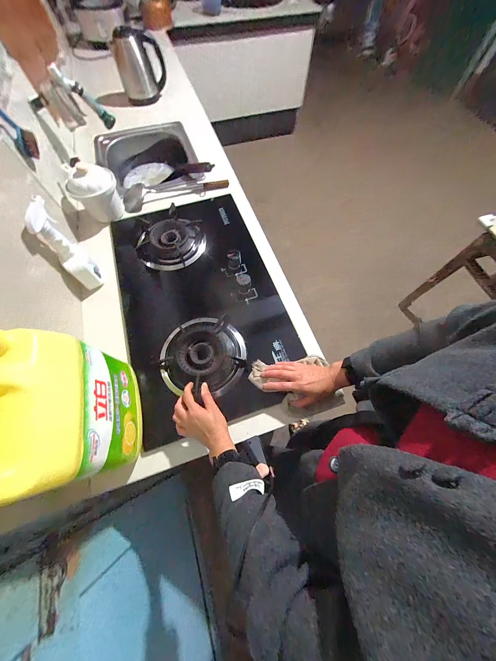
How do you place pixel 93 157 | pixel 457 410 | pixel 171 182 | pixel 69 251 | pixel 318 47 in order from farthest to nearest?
pixel 93 157
pixel 171 182
pixel 69 251
pixel 318 47
pixel 457 410

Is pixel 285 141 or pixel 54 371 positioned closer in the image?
pixel 54 371

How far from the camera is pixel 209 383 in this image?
55.2 cm

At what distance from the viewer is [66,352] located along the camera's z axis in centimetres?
36.9

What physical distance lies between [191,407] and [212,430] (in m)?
0.07

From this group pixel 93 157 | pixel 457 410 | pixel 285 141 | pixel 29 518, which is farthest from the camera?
pixel 93 157

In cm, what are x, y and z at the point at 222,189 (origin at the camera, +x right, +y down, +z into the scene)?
(-10.8, -59.3, 95.3)

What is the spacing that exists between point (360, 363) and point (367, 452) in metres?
0.29

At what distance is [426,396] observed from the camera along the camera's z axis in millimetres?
221

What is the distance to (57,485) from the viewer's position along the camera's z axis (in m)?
0.30

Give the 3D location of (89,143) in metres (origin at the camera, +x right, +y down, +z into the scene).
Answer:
(-0.906, -1.070, 1.293)

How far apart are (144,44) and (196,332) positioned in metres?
2.49

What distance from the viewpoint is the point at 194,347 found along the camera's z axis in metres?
0.58

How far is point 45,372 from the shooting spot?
13.16 inches

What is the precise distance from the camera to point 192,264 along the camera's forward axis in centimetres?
72.8

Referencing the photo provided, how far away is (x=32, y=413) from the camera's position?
1.004ft

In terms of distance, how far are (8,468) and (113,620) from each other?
0.76 m

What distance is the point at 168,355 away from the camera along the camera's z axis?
22.07 inches

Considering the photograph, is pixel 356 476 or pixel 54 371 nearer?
pixel 356 476

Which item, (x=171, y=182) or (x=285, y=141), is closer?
(x=285, y=141)

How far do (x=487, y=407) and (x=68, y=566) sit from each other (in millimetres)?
706

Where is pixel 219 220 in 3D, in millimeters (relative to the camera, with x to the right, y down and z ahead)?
(-107, -413, 845)

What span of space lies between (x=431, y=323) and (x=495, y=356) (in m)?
0.21
